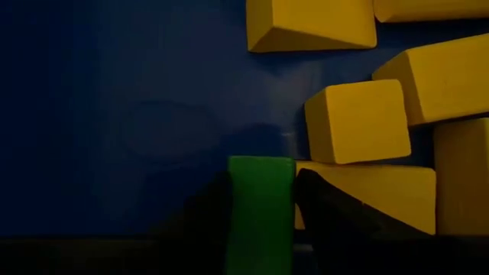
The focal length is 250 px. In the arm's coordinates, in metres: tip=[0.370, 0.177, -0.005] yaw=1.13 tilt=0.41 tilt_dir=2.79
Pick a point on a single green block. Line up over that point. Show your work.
Single green block: pixel (260, 210)
Spot straight below the gripper: (269, 182)
Gap right in the image ≈ -0.004 m
Gap up in the image ≈ -0.010 m
Image right, in the arm's axes = (cos(yaw), sin(yaw)) = (cos(1.13), sin(1.13)) = (0.427, 0.904)
Image up, in the arm's axes = (-sin(yaw), cos(yaw)) = (-0.904, 0.427)
Move = gap right × image right + gap up × image up = -0.004 × (0.427, 0.904) + (-0.010) × (-0.904, 0.427) = (0.007, -0.008) m
Goal = tip + move = (0.370, 0.177) + (0.007, -0.008) = (0.377, 0.169) m
Distance to move = √(0.007² + (-0.008)²) = 0.011 m
Already lined up (within 0.02 m)? 0.011 < 0.02, so yes
